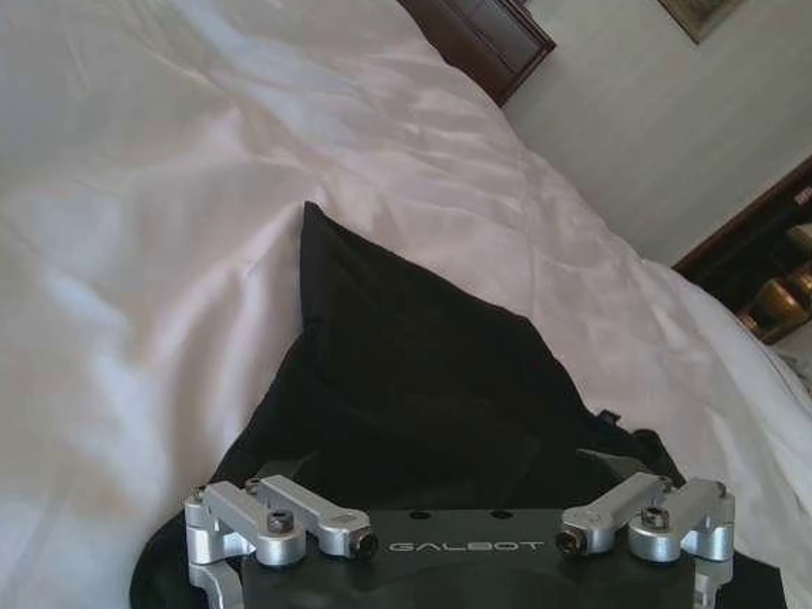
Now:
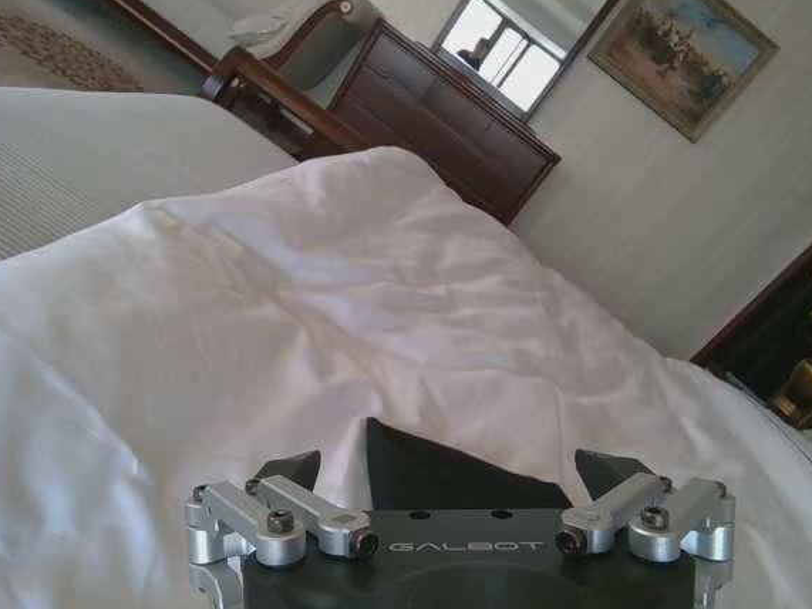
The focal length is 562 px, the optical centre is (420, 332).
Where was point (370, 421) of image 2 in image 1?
[310, 209]
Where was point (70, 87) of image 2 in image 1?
out of view
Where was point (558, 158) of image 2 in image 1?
[553, 45]
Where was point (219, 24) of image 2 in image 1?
out of view
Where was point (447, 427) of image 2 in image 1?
[405, 247]
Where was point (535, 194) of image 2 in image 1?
[524, 86]
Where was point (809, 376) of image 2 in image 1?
[776, 295]
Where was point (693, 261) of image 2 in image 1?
[678, 174]
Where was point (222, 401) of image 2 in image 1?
[105, 132]
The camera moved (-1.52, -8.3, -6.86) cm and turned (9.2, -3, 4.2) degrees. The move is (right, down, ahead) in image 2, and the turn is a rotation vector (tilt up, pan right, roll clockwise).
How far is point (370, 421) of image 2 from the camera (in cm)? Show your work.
Match in image 1: (310, 209)
Lens distortion: small
With the camera's turn undone = (310, 209) rotated by (-9.2, 3, -4.2) degrees = (337, 309)
Parallax in y = 309 - 421 = -112 px
Pixels from centre = 309 - 332 = -23 px
Depth = (focal length * move down - pixels from centre * move ahead) / parallax = (562 * (-8.3) - (-23) * (-6.86)) / (-112) = (-4664.6 - 157.78) / (-112) = -4822.38 / (-112) = 43.1 cm
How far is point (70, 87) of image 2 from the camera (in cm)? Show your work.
Match in image 1: out of view, so can't triangulate
Depth: about 207.1 cm
